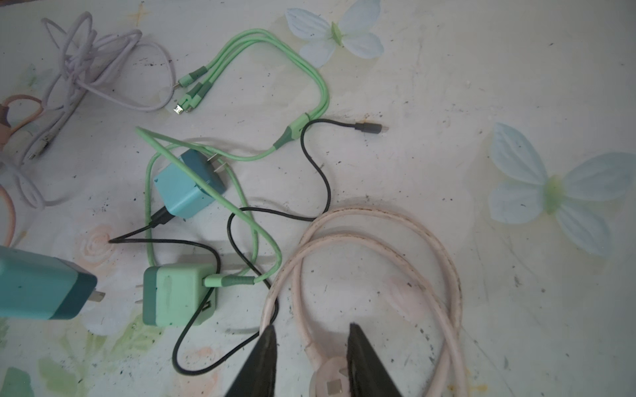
<question>Say the depth of the point at (312, 21).
A: 0.245 m
B: 0.145 m</question>
<answer>A</answer>
<question>Could you check which is nearer to the camera, the point at (337, 374) or the point at (202, 85)?
A: the point at (202, 85)
B: the point at (337, 374)</question>
<answer>B</answer>
<question>how far is it the point at (145, 298) to the point at (438, 260)
A: 0.225 m
B: 0.123 m</question>
<answer>A</answer>
<question>The point at (372, 31) is how far from the camera?
A: 0.233 m
B: 0.113 m</question>
<answer>A</answer>
<question>From the camera's point of view, is the point at (145, 298) or the point at (145, 220) farther away?
A: the point at (145, 220)
B: the point at (145, 298)</question>
<answer>A</answer>
<question>The point at (438, 260) is how far from the camera?
A: 0.175 m
B: 0.312 m</question>
<answer>A</answer>
<question>Q: distance between the point at (145, 220) and the point at (312, 21)?
A: 0.985 m
B: 0.506 m
C: 0.260 m</question>
<answer>C</answer>
